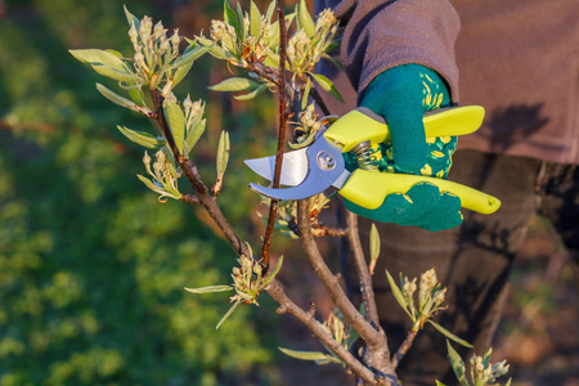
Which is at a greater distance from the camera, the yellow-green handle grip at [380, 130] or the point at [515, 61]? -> That's the point at [515, 61].
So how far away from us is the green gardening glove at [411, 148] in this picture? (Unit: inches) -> It's roughly 26.4 in from the lens.
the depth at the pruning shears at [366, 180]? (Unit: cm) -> Roughly 68.3 cm.
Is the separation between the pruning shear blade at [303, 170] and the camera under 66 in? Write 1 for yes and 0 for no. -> 1
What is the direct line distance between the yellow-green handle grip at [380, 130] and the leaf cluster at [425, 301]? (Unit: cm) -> Close to 15.0 cm.
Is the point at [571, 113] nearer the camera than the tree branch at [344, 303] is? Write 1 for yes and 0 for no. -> 0
